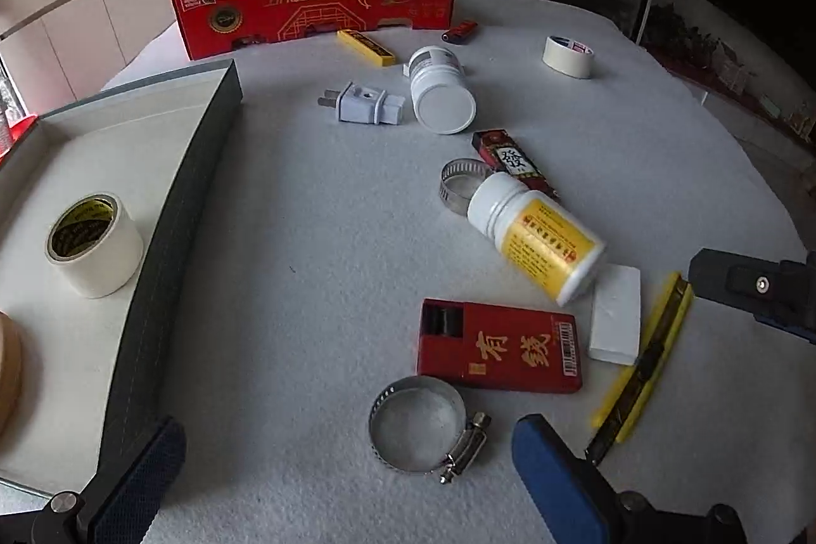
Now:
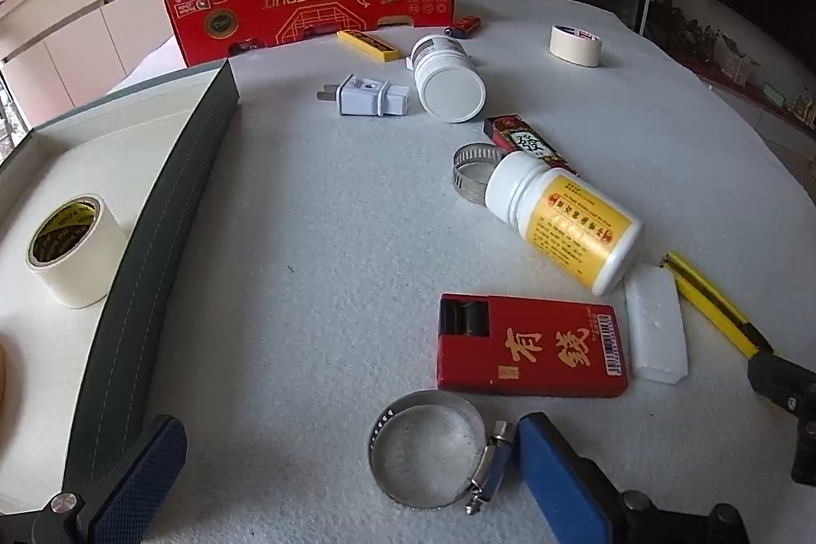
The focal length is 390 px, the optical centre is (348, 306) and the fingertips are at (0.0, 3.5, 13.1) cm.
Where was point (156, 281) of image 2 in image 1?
[172, 279]
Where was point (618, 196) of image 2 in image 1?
[588, 216]
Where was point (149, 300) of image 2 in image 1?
[167, 296]
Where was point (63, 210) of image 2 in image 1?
[79, 206]
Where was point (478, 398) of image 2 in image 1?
[452, 388]
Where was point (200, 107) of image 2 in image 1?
[209, 110]
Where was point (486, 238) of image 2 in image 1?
[465, 248]
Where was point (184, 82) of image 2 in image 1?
[190, 79]
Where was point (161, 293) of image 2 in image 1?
[175, 288]
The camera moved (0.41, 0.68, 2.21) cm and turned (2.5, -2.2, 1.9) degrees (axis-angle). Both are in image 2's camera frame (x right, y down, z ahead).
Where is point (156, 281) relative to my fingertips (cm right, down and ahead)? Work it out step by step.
Same point in image 1: (172, 279)
Lens distortion: significant, but it mostly cancels in the depth
With the camera's turn undone = (172, 279) rotated by (-2.5, 2.2, -1.9) degrees = (190, 302)
Parallax in x = 190 - 156 = 34 px
Pixels from centre = 190 - 348 = -158 px
Depth = (focal length * move right - pixels from centre * move ahead) / parallax = (390 * 0.41 - (-158) * 2.21) / 34 = (159.9 - (-349.18)) / 34 = 509.08 / 34 = 15.0 cm
Right of the camera: about -8.1 cm
Down from the camera: about -1.1 cm
Offset = (right, down, depth) - fingertips = (-8.1, -1.1, 15.0) - (0.0, 3.5, 13.1) = (-8.1, -4.6, 1.9) cm
Between the fingers? no
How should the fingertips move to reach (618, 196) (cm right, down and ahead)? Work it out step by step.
Same point in image 1: (588, 216)
Lens distortion: too large to triangulate
Estimated depth: about 16.6 cm
Right of the camera: about 14.4 cm
Down from the camera: about -5.9 cm
Offset = (right, down, depth) - fingertips = (14.4, -5.9, 16.6) - (0.0, 3.5, 13.1) = (14.4, -9.4, 3.5) cm
Between the fingers? no
